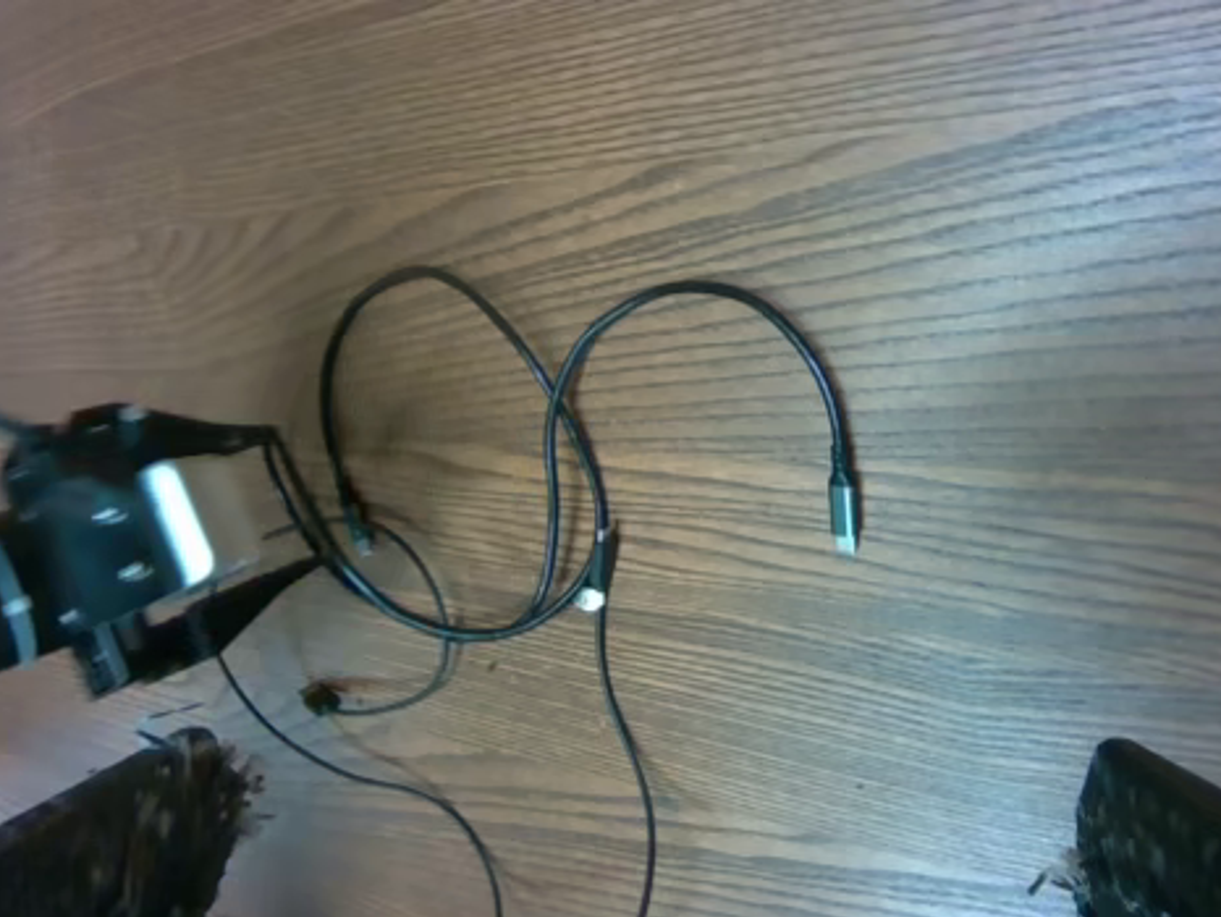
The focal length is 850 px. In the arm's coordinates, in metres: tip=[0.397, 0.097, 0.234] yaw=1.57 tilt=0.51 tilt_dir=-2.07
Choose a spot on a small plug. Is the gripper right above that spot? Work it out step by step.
Small plug: pixel (845, 496)
Going straight down, the gripper lands at: (973, 451)
Error right in the image ~ -0.045 m
Error up in the image ~ -0.020 m
Image right, in the arm's axes = (cos(yaw), sin(yaw)) = (cos(1.57), sin(1.57)) = (0.001, 1.000)
Image up, in the arm's axes = (-sin(yaw), cos(yaw)) = (-1.000, 0.001)
Move = error right * image right + error up * image up = -0.045 * (0.001, 1.000) + (-0.020) * (-1.000, 0.001) = (0.020, -0.045) m
New position = tip + move = (0.397, 0.097) + (0.020, -0.045) = (0.417, 0.052) m
Length of the move = sqrt(0.020**2 + (-0.045)**2) = 0.049 m
Lined up (within 0.02 m)? 0.049 >= 0.02, so no
